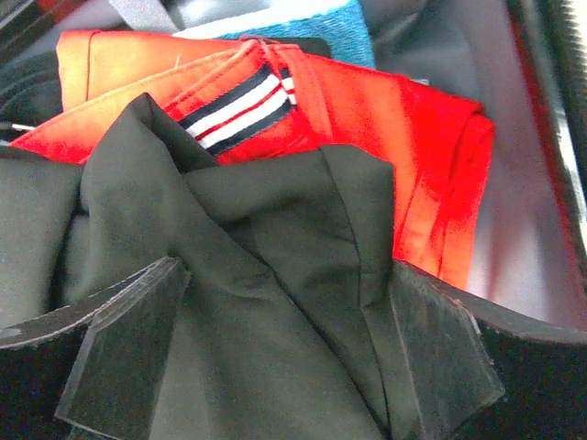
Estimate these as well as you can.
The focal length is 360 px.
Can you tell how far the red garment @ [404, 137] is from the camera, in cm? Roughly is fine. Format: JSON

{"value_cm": 16}

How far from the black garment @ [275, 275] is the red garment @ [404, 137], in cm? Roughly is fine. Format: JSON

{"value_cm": 8}

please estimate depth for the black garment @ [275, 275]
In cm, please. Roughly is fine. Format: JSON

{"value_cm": 14}

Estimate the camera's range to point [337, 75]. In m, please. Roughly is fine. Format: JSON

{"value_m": 0.15}

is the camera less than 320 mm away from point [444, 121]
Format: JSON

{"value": true}

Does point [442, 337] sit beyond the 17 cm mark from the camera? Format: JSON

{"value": false}

